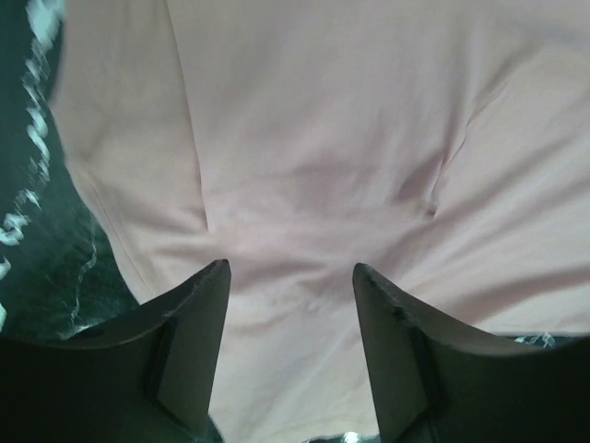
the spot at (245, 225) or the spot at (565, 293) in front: The spot at (245, 225)
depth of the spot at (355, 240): 26 cm
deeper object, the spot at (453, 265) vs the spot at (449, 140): The spot at (453, 265)
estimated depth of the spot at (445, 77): 21 cm
